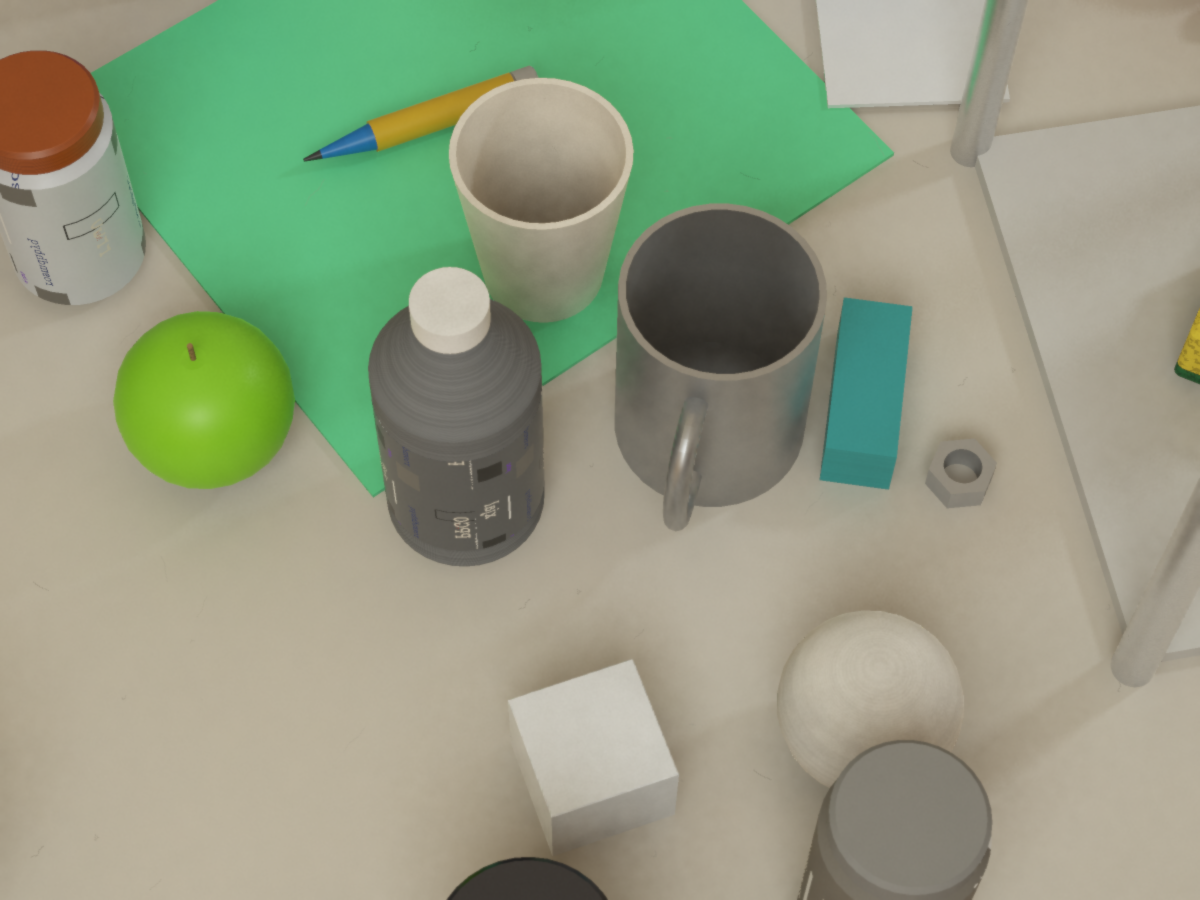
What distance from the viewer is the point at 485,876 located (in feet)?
2.796

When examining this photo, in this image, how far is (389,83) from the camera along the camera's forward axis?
3.762 feet

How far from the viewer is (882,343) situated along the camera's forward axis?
1050 mm

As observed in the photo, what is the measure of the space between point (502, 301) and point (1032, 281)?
0.237 meters

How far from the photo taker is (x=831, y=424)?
1030mm

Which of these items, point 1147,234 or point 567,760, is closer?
point 567,760

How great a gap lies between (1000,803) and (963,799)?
15.2cm

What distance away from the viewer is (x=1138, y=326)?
3.540 ft

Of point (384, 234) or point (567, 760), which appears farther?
point (384, 234)

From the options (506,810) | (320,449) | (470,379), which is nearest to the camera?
(470,379)

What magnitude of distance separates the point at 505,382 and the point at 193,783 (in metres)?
0.212

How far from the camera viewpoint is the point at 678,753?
99.1 centimetres

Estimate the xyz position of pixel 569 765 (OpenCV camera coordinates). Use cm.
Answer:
(-1.2, 12.2, 93.9)

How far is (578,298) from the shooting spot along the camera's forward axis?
1.072 metres

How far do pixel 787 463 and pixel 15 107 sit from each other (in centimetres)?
35.5

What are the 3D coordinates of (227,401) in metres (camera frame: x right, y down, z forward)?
(-0.152, -0.020, 0.994)

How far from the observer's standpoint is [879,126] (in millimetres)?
1140
